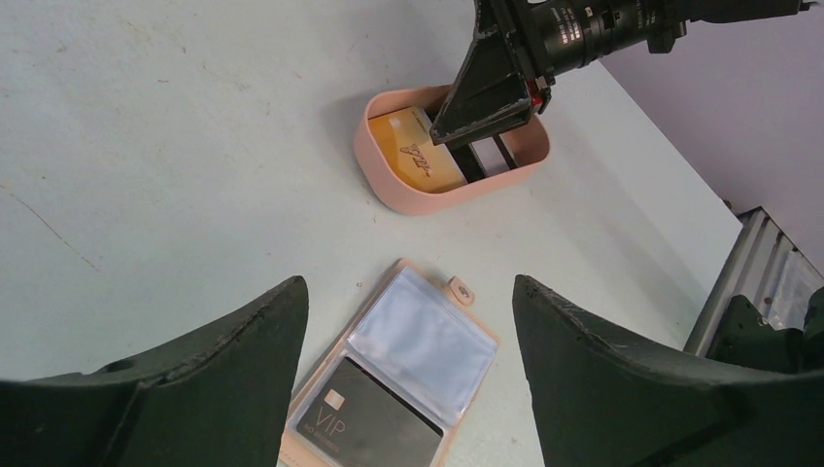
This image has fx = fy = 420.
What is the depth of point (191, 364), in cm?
7.5
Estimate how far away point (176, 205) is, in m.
0.277
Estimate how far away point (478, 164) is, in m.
0.386
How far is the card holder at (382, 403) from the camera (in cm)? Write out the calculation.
Real span: about 10.5 cm
Edge pixels: (329, 350), (463, 416)
Span in pixels = sqrt((463 - 329)^2 + (416 - 350)^2) = 149 px
Depth = focal length * real span / span in pixels = 420 * 10.5 / 149 = 29.6 cm
